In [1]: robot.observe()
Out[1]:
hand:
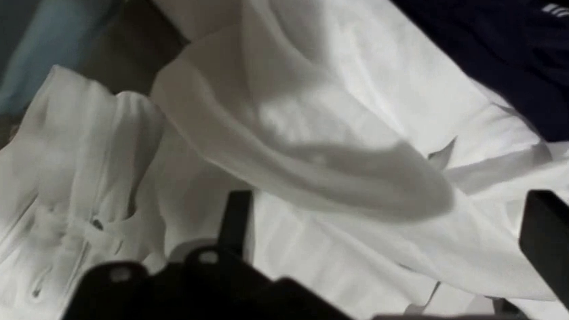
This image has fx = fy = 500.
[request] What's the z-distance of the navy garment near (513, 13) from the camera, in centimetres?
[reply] 26.4 cm.
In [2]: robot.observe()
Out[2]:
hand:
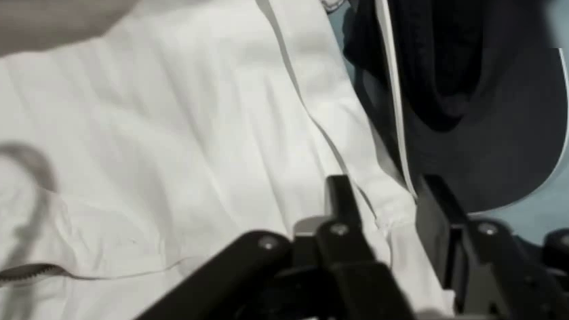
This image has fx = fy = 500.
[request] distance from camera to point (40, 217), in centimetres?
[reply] 26.6 cm.
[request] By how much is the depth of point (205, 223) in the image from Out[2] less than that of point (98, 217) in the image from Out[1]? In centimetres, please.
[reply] 5.3 cm.
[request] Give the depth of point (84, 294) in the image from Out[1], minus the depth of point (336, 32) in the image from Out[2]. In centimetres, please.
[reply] -23.6 cm.
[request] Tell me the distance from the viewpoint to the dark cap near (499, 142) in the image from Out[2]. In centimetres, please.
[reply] 31.2 cm.
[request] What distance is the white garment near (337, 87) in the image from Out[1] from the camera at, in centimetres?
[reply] 25.8 cm.
